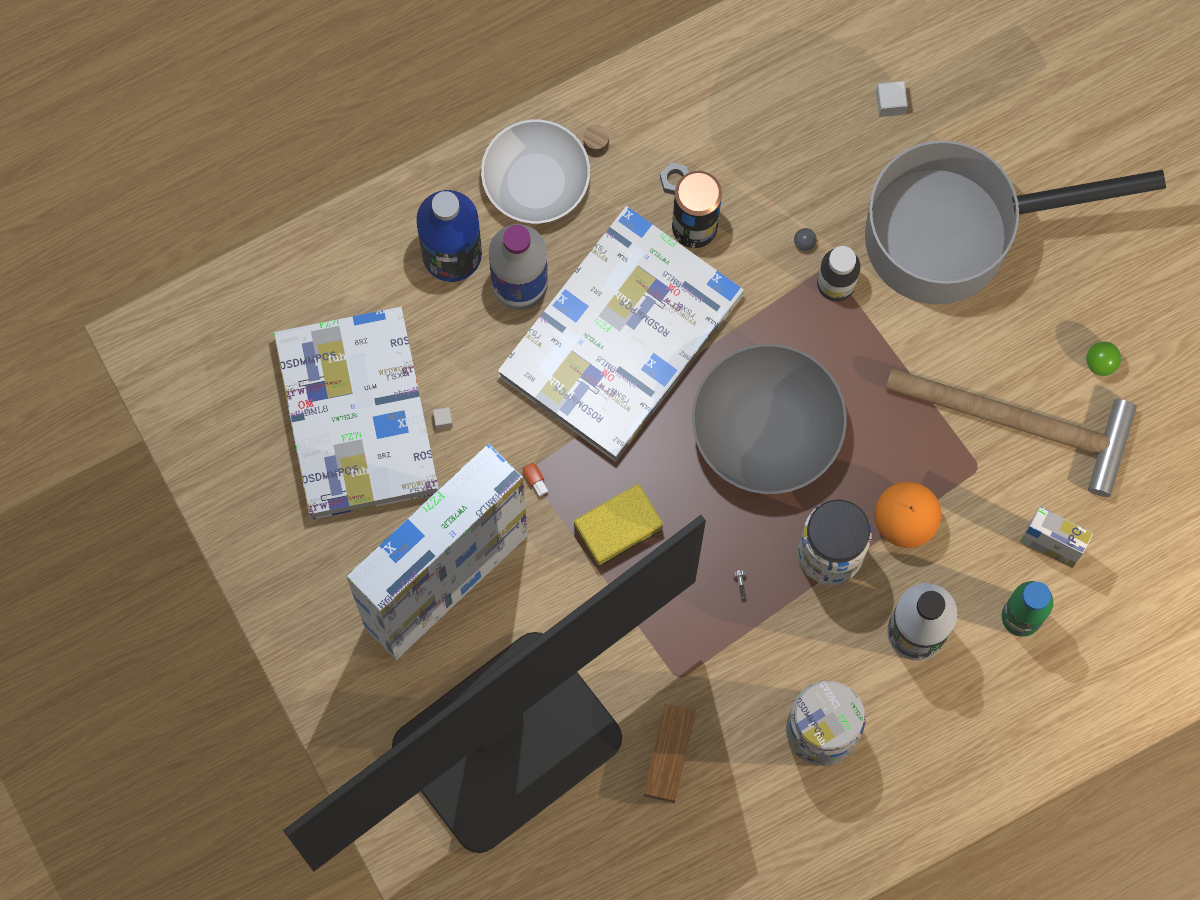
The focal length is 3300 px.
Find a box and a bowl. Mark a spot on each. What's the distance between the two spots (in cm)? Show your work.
Box: at (1056, 537), depth ≈ 367.1 cm
Bowl: at (535, 171), depth ≈ 384.9 cm
Difference in the image plane ≈ 71.9 cm
Depth difference = 384.9 − 367.1 = 17.8 cm
Total distance = √(difference in the image plane² + depth difference²) = √(71.9² + 17.8²) = 74.1 cm
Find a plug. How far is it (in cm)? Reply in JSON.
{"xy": [535, 478], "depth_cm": 375.5}
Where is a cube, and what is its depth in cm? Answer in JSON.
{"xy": [891, 98], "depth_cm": 384.3}
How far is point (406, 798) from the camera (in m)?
3.513
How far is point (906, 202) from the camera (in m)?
3.843
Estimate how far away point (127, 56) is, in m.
4.754
